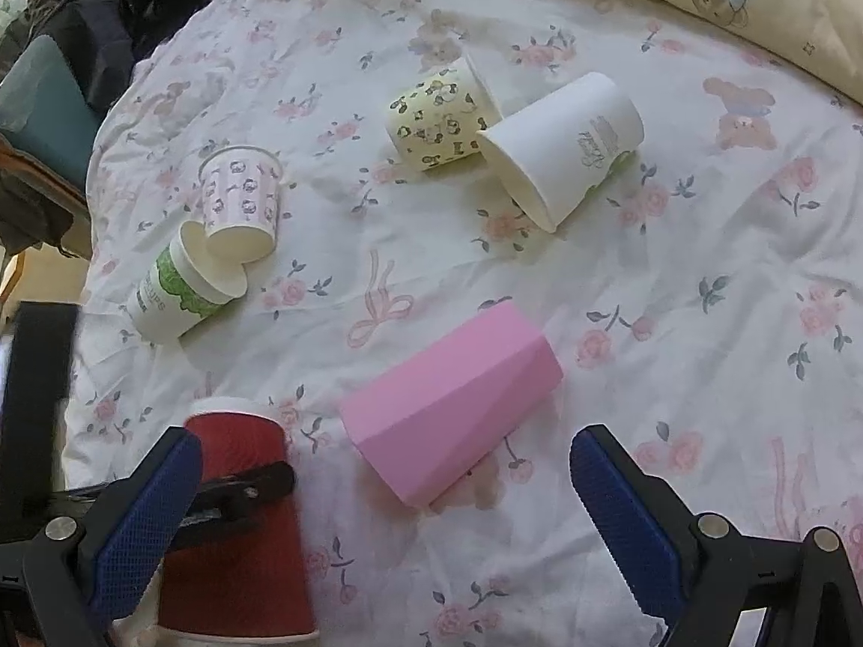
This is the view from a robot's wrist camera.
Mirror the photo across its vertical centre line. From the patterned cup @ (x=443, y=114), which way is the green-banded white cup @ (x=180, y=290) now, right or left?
right
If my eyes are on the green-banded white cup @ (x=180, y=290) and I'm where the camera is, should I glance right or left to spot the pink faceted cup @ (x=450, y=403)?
right
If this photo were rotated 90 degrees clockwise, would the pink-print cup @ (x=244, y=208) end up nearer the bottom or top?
top
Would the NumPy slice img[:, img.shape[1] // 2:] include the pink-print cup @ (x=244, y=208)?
no
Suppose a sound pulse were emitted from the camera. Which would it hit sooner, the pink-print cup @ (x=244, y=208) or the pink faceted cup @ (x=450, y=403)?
the pink faceted cup
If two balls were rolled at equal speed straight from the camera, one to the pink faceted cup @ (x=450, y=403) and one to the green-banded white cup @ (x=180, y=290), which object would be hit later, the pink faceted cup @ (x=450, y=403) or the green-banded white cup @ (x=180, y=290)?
the green-banded white cup
